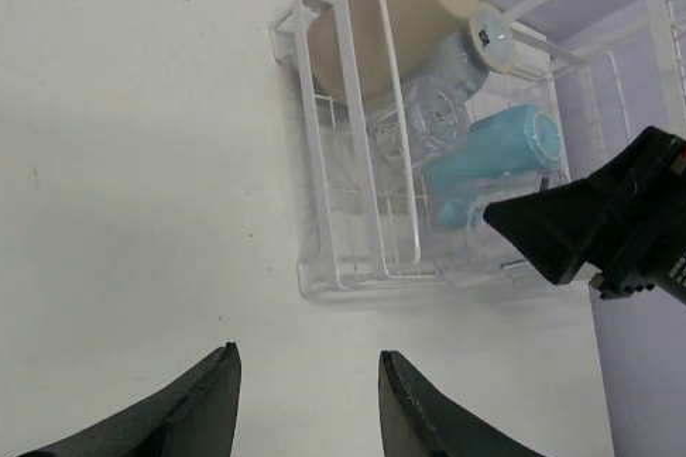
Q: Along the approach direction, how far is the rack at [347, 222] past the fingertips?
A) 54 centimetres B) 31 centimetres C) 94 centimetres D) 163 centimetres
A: B)
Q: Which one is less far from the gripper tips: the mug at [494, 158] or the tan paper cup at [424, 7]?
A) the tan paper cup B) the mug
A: A)
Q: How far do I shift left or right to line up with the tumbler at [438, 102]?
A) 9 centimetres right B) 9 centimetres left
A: A)
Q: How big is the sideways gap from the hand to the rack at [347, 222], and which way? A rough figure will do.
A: 2 centimetres right
